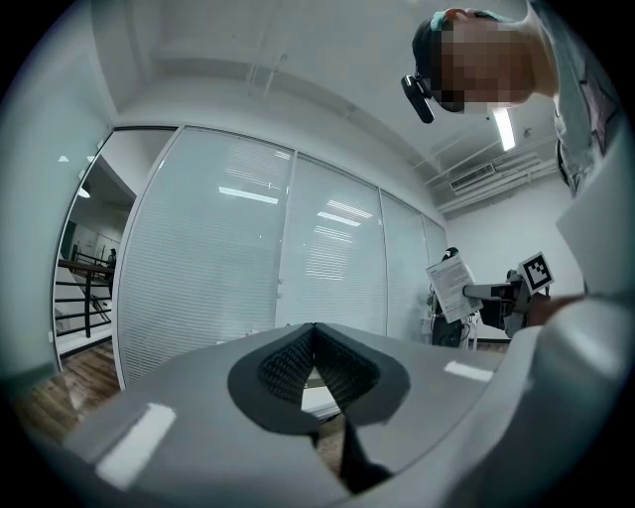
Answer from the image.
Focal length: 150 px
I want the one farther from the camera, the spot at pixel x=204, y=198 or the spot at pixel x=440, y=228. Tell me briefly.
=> The spot at pixel x=440, y=228 is the more distant one.
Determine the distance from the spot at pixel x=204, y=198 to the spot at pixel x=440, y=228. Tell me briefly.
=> approx 3748mm
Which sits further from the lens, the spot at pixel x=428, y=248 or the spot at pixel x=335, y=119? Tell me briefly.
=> I think the spot at pixel x=428, y=248.
